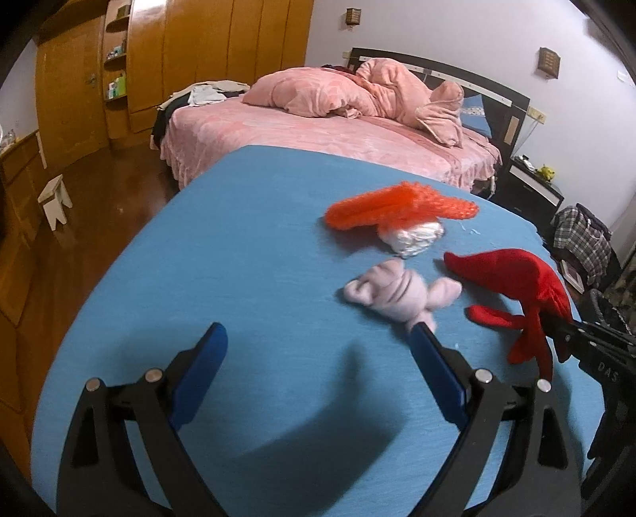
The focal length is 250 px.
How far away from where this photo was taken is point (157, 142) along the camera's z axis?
48.71 inches

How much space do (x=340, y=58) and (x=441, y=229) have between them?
10.571 feet

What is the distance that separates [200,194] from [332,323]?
223 millimetres

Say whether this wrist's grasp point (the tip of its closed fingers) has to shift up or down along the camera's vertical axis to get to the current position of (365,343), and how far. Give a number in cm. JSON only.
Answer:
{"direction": "down", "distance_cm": 2.0}

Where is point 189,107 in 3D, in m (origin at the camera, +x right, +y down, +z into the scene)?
(-0.687, -0.821, 0.969)

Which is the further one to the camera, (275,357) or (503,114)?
(503,114)

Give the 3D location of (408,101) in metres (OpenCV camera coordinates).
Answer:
(0.414, -0.753, 0.909)

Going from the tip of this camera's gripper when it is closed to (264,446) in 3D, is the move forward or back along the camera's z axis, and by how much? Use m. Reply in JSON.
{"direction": "back", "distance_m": 0.030}

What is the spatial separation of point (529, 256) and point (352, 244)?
0.163 meters

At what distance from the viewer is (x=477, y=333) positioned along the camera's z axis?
0.167 metres

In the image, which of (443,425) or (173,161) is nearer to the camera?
(443,425)

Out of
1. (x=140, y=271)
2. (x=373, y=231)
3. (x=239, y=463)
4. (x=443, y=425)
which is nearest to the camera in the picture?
(x=239, y=463)

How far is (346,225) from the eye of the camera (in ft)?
0.695

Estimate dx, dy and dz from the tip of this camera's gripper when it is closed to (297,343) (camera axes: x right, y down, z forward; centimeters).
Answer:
(-1.4, 1.7, 2.0)

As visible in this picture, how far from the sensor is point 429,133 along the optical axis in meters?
0.924

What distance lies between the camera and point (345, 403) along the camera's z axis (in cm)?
12.5

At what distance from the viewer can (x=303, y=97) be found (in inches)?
29.91

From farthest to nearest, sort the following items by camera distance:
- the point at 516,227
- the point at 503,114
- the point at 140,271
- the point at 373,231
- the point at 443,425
1. the point at 503,114
2. the point at 516,227
3. the point at 373,231
4. the point at 140,271
5. the point at 443,425

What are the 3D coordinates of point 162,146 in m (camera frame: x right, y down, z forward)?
(-1.007, -0.739, 1.202)

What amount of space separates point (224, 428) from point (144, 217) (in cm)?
141.4

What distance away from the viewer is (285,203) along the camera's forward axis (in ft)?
0.875

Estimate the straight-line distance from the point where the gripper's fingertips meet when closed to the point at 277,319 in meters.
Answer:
0.042

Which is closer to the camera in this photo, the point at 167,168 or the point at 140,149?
the point at 167,168

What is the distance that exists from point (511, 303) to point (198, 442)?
0.958 feet

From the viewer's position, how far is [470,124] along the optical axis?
1399 millimetres

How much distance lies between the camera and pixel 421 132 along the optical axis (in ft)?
3.119

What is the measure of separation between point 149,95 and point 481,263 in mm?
3007
